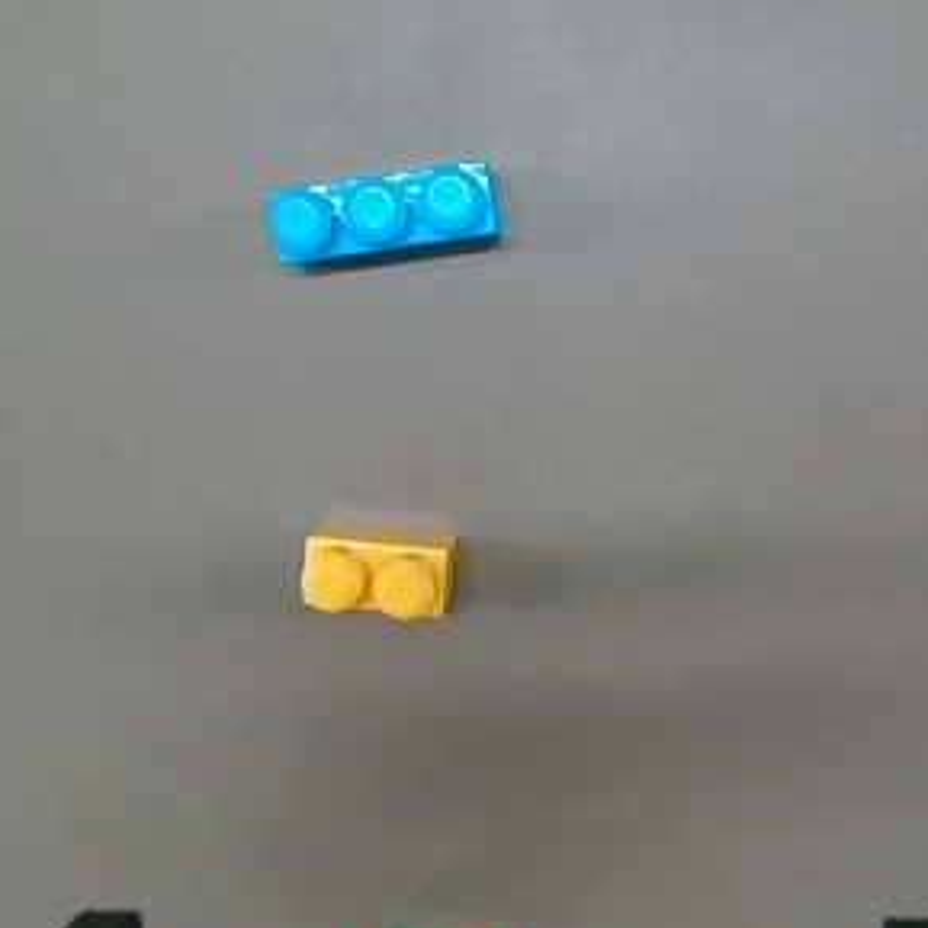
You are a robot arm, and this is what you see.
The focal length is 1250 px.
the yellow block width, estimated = 36 millimeters.
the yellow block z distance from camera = 541 millimeters.
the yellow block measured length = 64 millimeters.
